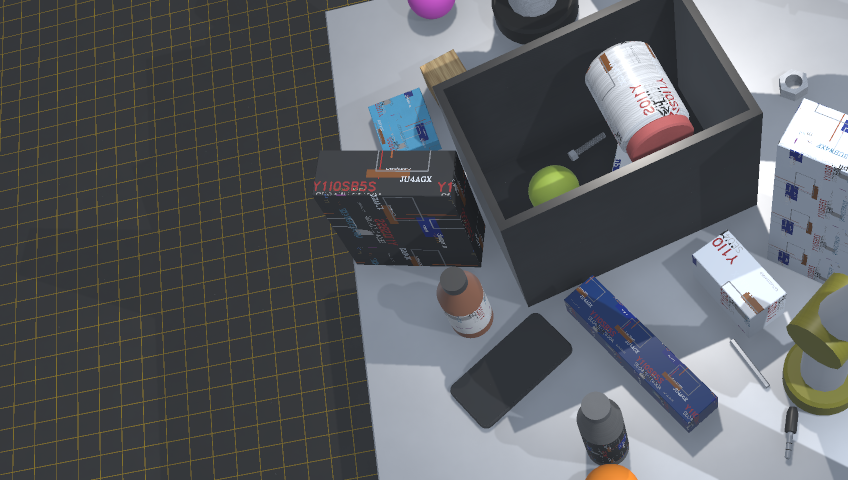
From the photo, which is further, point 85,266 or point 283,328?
point 85,266

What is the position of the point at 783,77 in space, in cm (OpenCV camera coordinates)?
(44.3, -20.0, 153.6)

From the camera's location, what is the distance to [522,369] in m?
1.460

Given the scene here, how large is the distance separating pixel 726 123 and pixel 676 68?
0.254m

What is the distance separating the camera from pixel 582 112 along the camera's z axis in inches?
60.82

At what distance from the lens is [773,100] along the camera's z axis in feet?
5.069

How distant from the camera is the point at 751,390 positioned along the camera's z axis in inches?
55.20

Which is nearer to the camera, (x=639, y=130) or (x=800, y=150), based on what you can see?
(x=800, y=150)

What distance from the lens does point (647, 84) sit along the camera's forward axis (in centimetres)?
133.8

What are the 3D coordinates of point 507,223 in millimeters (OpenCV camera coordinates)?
(88, -17, 1307)

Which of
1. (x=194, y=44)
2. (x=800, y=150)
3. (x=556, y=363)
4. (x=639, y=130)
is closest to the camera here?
(x=800, y=150)

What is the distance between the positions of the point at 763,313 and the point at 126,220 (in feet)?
4.779

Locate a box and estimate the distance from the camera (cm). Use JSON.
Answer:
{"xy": [641, 354], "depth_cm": 140.6}

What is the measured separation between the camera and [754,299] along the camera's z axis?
138.0cm

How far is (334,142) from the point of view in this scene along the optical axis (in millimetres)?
2440

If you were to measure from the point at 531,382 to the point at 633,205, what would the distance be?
0.244m

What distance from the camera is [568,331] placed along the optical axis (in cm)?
147.7
